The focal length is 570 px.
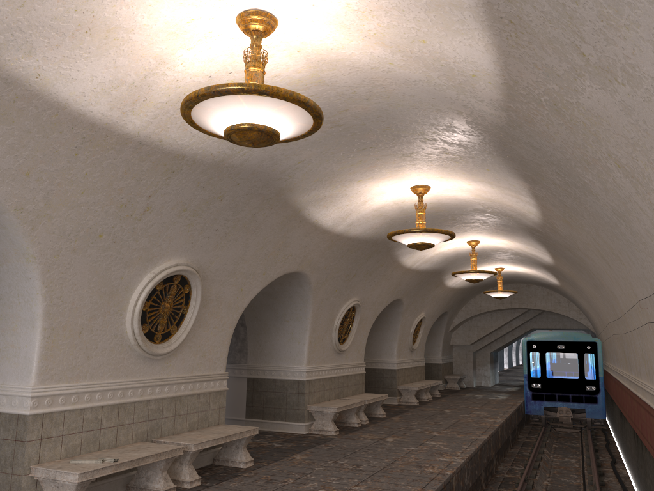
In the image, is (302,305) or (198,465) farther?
(302,305)

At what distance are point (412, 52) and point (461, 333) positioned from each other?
65.1 feet

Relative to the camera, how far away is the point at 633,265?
17.6 feet

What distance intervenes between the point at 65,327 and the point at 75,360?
0.39 m

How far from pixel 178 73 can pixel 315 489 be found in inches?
189

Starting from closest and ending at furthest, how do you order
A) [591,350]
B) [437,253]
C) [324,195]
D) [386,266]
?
1. [324,195]
2. [386,266]
3. [437,253]
4. [591,350]

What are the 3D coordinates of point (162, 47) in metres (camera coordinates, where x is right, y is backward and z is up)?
(-1.26, -4.33, 1.51)

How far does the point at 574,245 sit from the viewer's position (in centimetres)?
828

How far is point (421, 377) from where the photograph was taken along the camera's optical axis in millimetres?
18657

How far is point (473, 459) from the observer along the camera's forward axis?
9.11 m

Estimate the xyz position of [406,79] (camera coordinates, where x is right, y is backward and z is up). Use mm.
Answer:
(678, -4826, 1412)

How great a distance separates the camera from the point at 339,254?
1025 cm

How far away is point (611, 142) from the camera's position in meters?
3.42

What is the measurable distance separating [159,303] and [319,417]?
459cm

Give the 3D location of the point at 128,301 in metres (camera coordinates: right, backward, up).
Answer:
(-2.24, -6.37, -0.63)

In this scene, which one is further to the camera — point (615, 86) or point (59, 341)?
point (59, 341)

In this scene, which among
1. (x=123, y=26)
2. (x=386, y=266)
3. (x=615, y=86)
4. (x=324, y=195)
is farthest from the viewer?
(x=386, y=266)

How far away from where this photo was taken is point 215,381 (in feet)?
26.5

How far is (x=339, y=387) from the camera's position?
12.2 meters

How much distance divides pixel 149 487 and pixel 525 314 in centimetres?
1927

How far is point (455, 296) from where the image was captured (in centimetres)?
1969

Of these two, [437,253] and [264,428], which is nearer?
[264,428]

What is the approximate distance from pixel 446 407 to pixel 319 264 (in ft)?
24.9
